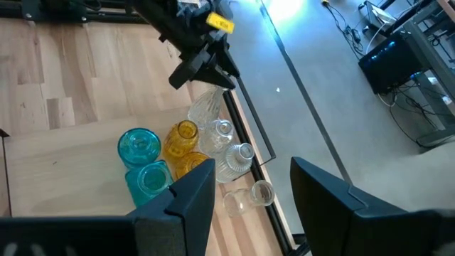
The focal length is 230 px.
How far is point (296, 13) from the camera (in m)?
2.603
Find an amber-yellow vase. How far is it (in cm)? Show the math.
Pixel: (180, 141)
Edges: (168, 134), (191, 149)
Size in the image = √((191 - 168)² + (149 - 134)²) = 27 px
True size ≈ 5.1 cm
Distance = focal length · true size / size in the image = 230 · 5.1 / 27 = 43.4 cm
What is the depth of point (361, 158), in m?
2.039
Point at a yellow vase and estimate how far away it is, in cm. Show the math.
Pixel: (193, 158)
Edges: (175, 171), (201, 153)
Size in the image = √((201 - 175)² + (171 - 153)²) = 32 px
True size ≈ 5.7 cm
Distance = focal length · true size / size in the image = 230 · 5.7 / 32 = 41.0 cm
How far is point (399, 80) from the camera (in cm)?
233.3
